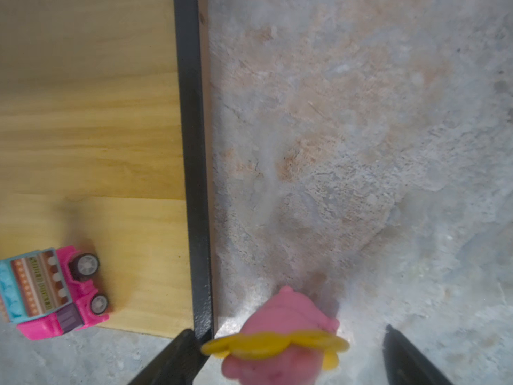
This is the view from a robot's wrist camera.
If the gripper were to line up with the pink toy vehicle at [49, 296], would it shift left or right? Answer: Left
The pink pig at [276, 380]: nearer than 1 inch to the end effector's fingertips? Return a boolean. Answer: True
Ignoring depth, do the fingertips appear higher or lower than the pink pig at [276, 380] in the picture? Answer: Higher
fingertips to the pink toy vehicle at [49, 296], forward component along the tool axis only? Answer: 24 millimetres
